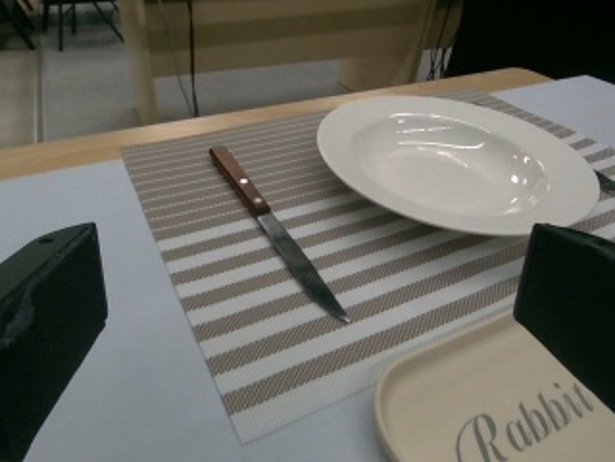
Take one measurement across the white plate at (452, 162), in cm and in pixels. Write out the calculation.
True size ≈ 20.7 cm
Opposite edges: (317, 131), (597, 201)
Size in pixels = √((597 - 317)² + (201 - 131)²) = 289 px
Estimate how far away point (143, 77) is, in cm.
152.7
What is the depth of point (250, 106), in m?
2.18
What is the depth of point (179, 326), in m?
0.24
